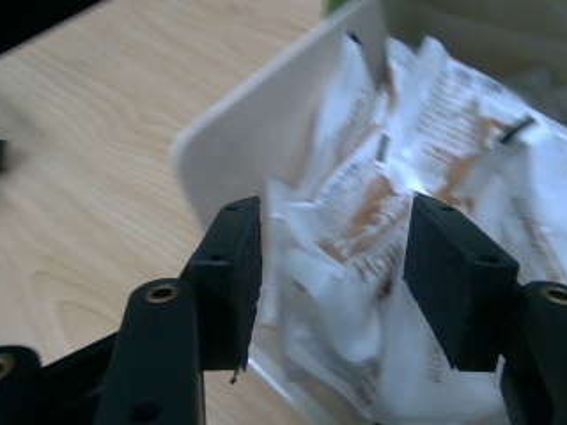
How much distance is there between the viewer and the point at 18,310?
0.685 feet

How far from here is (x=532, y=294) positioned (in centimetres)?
6.5

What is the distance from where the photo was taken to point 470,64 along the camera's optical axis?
15.3 cm

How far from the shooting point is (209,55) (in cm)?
33.6

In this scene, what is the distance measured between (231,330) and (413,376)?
0.187 feet

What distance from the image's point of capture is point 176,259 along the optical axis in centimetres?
21.5

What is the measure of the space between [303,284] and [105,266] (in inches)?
5.93

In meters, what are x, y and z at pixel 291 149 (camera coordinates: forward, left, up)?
(0.139, -0.003, 0.023)

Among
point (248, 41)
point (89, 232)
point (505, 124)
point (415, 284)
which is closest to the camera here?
point (415, 284)

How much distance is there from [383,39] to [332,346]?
114 millimetres

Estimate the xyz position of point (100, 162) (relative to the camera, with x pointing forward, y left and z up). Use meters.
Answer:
(0.272, 0.127, 0.035)

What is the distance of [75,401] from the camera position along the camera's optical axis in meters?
0.062

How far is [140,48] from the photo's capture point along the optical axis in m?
0.357

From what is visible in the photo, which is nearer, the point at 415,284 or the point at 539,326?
the point at 539,326

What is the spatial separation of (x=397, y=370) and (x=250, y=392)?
90mm

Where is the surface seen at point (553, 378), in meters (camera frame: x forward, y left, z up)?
(0.051, -0.037, -0.023)

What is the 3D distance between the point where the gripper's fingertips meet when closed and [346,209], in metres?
0.017

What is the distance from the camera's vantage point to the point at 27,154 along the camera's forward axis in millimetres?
286

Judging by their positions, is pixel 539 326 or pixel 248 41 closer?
pixel 539 326

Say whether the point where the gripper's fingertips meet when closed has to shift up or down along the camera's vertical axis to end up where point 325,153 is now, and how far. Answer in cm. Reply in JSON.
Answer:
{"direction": "up", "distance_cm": 2.7}

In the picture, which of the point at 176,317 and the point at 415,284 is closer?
the point at 176,317

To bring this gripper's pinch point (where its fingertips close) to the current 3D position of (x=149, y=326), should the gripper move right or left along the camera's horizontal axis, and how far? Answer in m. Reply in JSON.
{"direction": "left", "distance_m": 0.034}

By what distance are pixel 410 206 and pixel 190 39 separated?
312mm

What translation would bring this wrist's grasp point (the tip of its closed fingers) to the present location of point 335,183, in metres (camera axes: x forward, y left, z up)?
(0.019, -0.005, 0.016)

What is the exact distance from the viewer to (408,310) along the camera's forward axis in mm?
105

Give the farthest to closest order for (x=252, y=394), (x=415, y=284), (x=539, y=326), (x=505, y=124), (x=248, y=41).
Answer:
(x=248, y=41) → (x=252, y=394) → (x=505, y=124) → (x=415, y=284) → (x=539, y=326)
